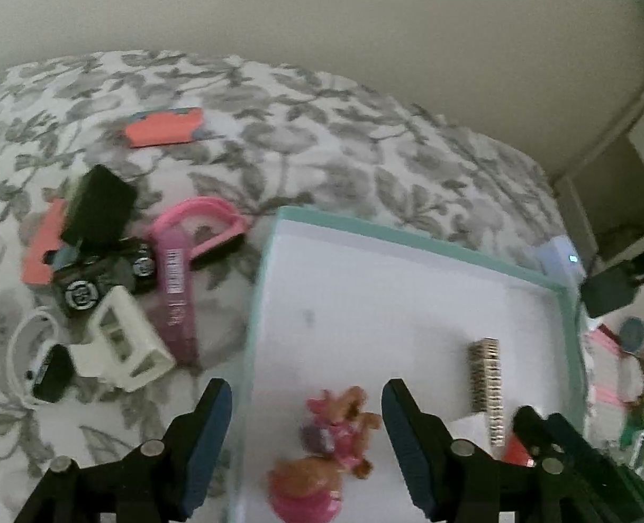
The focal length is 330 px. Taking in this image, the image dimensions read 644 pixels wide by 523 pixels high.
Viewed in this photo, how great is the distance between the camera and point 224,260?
0.704ft

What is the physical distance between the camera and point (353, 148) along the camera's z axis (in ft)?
1.001

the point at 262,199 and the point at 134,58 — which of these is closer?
the point at 262,199

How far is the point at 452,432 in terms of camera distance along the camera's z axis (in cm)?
16.6

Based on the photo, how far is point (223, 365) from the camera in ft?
0.598

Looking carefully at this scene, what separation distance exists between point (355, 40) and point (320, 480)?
468 mm

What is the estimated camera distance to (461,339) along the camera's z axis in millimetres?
232

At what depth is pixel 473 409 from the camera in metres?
0.204

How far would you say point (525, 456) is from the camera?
168 mm

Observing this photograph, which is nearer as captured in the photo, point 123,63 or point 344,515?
point 344,515

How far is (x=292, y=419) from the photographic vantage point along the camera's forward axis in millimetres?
175

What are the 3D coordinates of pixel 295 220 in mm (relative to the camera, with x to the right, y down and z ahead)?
(-18, -28, 221)

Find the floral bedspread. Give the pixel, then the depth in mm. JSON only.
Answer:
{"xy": [317, 115], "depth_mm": 319}

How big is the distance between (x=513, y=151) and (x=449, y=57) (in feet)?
0.569

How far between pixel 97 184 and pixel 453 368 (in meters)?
0.281

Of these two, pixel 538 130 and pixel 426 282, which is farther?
pixel 538 130

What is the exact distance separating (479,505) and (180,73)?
42.9 centimetres

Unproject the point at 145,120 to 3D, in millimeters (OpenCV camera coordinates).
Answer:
(-151, -130, 237)
